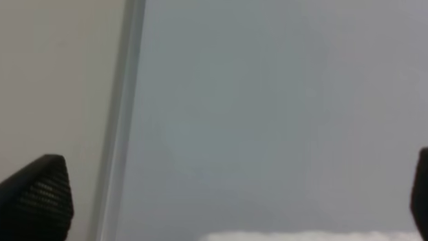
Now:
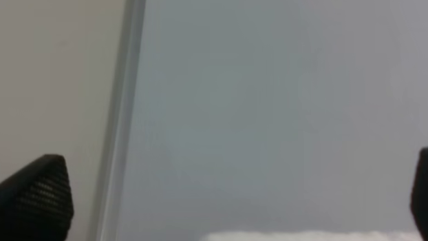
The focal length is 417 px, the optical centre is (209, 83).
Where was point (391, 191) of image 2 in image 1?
[392, 191]
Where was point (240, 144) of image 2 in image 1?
[240, 144]
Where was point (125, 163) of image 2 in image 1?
[125, 163]
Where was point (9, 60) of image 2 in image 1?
[10, 61]
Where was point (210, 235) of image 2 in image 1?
[209, 236]
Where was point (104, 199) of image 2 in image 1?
[103, 199]
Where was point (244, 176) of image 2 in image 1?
[244, 176]
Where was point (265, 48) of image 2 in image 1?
[265, 48]
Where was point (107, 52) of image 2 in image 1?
[106, 52]
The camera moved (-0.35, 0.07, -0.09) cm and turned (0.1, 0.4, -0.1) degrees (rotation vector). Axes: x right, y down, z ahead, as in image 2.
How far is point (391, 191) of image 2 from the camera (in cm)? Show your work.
In image 1: (392, 191)
Lens distortion: small
Without the rotation = (392, 191) rotated by (-0.1, -0.4, 0.1) degrees = (388, 192)
Disparity in x = 388 − 391 = -3 px, too small to triangulate
Depth ≈ 37.7 cm
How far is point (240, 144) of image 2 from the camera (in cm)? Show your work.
In image 1: (240, 144)
Lens distortion: small
Without the rotation = (240, 144) rotated by (-0.1, -0.4, 0.1) degrees = (237, 145)
Disparity in x = 237 − 240 = -3 px, too small to triangulate
Depth ≈ 40.1 cm
